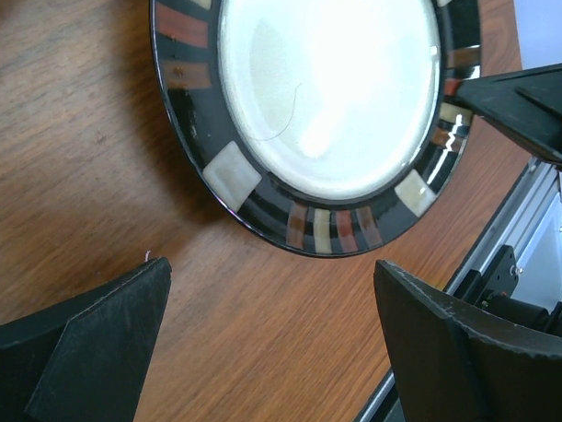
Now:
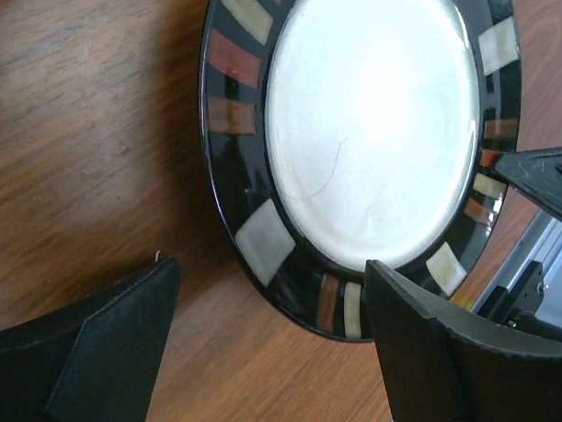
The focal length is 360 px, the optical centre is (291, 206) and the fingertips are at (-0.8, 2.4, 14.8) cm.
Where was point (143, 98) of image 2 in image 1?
[115, 95]
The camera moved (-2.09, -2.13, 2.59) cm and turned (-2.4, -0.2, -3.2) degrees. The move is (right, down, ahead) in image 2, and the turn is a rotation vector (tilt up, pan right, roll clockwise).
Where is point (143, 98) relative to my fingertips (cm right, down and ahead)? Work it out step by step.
Same point in image 1: (115, 95)
Lens distortion: small
Corrected for the turn = (115, 95) rotated by (2.4, 0.2, 3.2) degrees = (121, 69)
Shift in y = 69 − 98 = -29 px
Pixels from centre = 69 − 206 = -137 px
Depth = (focal length × move down − pixels from centre × move ahead) ÷ shift = (360 × (-2.13) − (-137) × 2.59) ÷ (-29) = (-766.8 − (-354.83)) ÷ (-29) = -411.97 ÷ (-29) = 14.2 cm
Right of the camera = (x − centre x) × depth ÷ focal length = (143 − 291) × 14.2 ÷ 360 = -5.8 cm
Down from the camera = (y − centre y) × depth ÷ focal length = (98 − 206) × 14.2 ÷ 360 = -4.3 cm
From the fingertips = (right, down, depth) − fingertips = (-5.8, -4.3, 14.2) − (-0.8, 2.4, 14.8) = (-5.0, -6.7, -0.6) cm
Between the fingers? no
